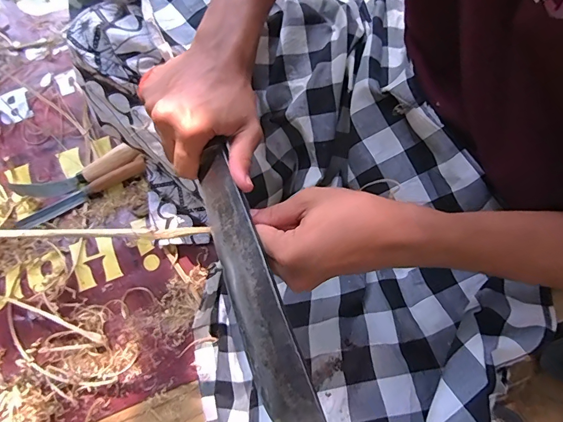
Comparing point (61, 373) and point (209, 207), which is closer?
point (209, 207)

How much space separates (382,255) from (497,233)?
86 millimetres

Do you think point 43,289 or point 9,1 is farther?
point 9,1

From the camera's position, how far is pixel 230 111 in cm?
30.8

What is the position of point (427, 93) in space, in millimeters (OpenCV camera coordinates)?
(133, -107, 355)

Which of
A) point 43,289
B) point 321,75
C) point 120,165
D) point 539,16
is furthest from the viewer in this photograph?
point 120,165

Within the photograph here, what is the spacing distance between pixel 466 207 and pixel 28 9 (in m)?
0.758

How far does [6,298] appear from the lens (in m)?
0.531

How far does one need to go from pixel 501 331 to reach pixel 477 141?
0.161m

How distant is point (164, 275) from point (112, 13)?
323 mm

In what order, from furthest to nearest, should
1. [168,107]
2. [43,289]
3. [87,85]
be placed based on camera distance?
[43,289] → [87,85] → [168,107]

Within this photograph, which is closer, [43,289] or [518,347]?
[518,347]

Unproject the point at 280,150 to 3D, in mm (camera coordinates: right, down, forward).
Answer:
(-1, -73, 481)

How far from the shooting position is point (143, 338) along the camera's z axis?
0.524 meters

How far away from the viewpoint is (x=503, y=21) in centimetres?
24.4

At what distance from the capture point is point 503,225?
287 mm

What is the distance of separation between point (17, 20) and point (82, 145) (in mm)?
276

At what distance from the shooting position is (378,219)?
26.5 centimetres

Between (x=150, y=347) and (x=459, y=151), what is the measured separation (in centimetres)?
43.8

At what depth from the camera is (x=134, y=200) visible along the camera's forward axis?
1.878 ft

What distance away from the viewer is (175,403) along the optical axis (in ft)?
1.653

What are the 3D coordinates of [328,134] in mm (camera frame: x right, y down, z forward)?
(50, -81, 420)

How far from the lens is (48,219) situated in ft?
1.872
